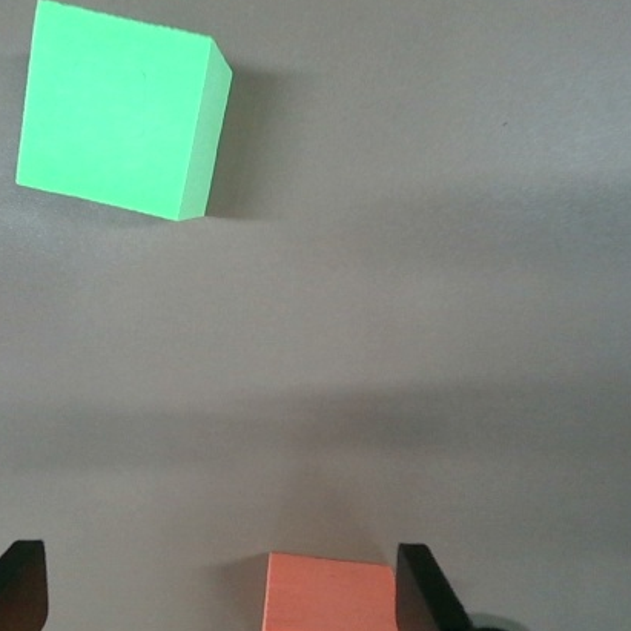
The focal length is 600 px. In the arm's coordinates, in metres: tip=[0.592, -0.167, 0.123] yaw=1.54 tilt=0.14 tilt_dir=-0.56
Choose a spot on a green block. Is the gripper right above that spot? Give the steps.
Green block: at (120, 108)
Going straight down, the gripper lands at: (256, 424)
Error right in the image ≈ -0.039 m
Error up in the image ≈ 0.135 m
Image right, in the arm's axes = (cos(yaw), sin(yaw)) = (cos(1.54), sin(1.54)) = (0.031, 1.000)
Image up, in the arm's axes = (-sin(yaw), cos(yaw)) = (-1.000, 0.031)
Move = error right × image right + error up × image up = -0.039 × (0.031, 1.000) + 0.135 × (-1.000, 0.031) = (-0.136, -0.035) m
Target = tip + move = (0.592, -0.167) + (-0.136, -0.035) = (0.456, -0.202) m
Length of the move = √((-0.136)² + (-0.035)²) = 0.140 m
Lined up (within 0.02 m)? 0.140 ≥ 0.02, so no
